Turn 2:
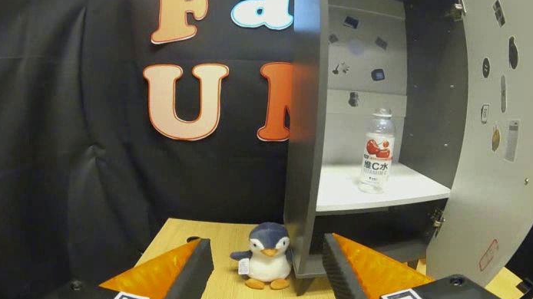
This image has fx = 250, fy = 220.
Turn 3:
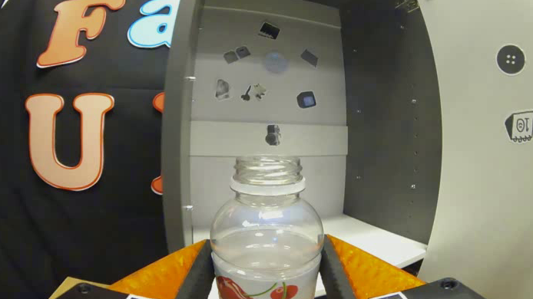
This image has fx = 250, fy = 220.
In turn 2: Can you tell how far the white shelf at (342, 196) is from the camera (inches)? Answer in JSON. {"value_in": 18.7}
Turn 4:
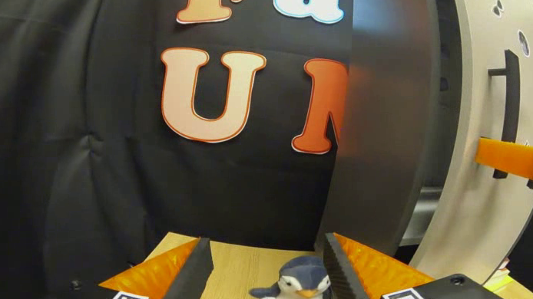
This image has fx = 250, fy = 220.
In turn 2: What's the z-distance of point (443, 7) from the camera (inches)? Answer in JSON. {"value_in": 16.0}
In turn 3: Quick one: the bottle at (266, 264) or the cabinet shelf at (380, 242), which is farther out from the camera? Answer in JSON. {"value": "cabinet shelf"}
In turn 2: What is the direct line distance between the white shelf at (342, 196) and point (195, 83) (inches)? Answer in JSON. {"value_in": 25.2}
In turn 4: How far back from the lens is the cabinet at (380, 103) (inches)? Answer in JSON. {"value_in": 14.0}
